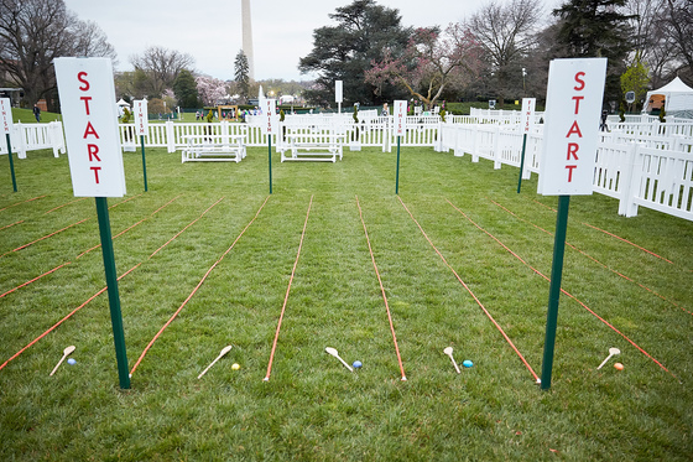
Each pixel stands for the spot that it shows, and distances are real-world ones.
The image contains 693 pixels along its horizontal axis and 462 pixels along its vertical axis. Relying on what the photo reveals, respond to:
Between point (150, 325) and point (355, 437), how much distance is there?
1.99 metres

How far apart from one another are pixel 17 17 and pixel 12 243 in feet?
140

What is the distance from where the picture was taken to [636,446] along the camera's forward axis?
2236 millimetres

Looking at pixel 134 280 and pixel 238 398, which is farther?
pixel 134 280

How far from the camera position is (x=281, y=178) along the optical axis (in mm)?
10116

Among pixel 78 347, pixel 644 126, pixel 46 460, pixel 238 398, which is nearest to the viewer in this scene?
pixel 46 460

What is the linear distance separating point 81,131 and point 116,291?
2.91ft

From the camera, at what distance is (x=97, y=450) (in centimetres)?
214

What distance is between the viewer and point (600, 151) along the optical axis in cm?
768

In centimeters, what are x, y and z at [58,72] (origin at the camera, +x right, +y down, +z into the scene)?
(-140, -77, 208)

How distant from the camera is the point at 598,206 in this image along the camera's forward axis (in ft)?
25.1

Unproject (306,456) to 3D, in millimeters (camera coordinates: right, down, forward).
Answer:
(-202, 1123, 2140)

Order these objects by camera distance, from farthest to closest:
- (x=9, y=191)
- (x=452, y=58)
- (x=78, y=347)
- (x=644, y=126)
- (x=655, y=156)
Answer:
(x=452, y=58) > (x=644, y=126) > (x=9, y=191) > (x=655, y=156) > (x=78, y=347)

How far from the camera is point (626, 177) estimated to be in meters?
6.84

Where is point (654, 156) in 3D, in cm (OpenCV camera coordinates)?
(453, -109, 645)

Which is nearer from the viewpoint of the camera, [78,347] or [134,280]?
[78,347]

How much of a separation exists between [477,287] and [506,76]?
4305cm

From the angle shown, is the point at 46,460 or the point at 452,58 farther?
the point at 452,58

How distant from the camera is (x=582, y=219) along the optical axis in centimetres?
675

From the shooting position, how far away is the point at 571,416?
2.43 m

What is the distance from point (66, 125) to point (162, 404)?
1609 mm

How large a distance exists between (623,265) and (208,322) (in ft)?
14.3

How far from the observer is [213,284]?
423 centimetres
